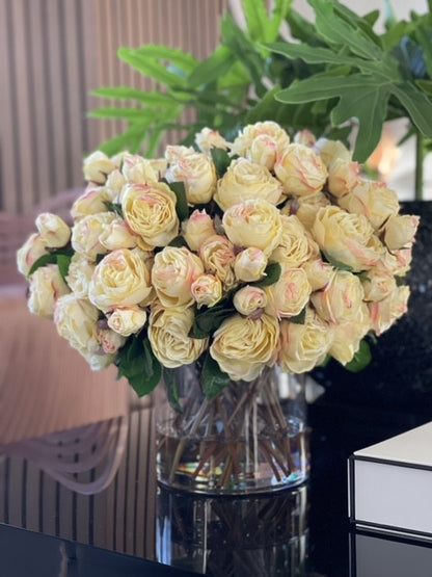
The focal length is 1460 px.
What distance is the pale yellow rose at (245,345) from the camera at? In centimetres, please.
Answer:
Depth: 160.9 cm.
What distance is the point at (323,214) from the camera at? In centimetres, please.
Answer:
Depth: 167.5 cm.
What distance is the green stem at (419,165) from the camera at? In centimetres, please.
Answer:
Depth: 221.5 cm.
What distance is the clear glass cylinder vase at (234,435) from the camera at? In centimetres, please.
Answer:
Depth: 175.4 cm.
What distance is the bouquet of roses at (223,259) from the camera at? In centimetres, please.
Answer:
Depth: 160.3 cm.
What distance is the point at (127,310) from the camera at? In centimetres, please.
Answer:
Depth: 161.5 cm.
